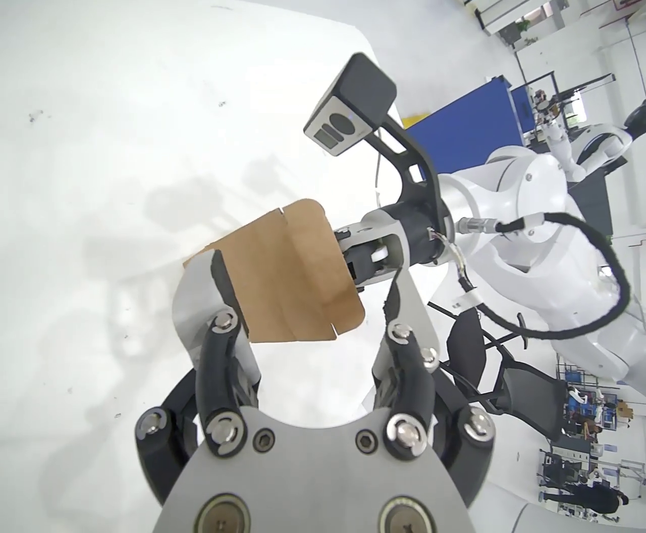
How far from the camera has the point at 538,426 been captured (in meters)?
1.063

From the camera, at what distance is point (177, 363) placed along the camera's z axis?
223 mm

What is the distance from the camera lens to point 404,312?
0.096 meters

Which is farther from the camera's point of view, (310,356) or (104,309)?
(310,356)

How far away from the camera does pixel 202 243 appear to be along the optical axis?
250mm

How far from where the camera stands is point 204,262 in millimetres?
95

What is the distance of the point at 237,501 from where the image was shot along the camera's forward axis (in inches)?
1.90

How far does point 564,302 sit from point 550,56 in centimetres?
706.6

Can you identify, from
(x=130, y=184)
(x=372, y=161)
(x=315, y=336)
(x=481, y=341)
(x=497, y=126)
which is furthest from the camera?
(x=481, y=341)

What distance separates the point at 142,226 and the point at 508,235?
33.0 centimetres

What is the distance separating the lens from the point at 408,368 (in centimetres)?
7.4

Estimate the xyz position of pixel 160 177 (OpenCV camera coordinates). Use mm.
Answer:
(-151, -94, 231)

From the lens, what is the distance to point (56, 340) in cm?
17.1

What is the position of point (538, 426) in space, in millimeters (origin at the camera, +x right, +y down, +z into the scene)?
(1075, 738, 1060)

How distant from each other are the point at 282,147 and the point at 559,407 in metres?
1.836

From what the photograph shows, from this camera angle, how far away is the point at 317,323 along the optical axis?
0.141 metres

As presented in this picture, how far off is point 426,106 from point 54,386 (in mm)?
3221

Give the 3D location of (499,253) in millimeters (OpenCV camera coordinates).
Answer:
(175, -19, 222)

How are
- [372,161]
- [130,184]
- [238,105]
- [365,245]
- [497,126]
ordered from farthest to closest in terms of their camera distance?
1. [497,126]
2. [372,161]
3. [238,105]
4. [130,184]
5. [365,245]

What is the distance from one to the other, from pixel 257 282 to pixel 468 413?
0.404 feet

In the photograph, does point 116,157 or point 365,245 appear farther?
point 116,157

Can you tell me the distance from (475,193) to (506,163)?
5.6cm

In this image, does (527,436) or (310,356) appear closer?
(310,356)
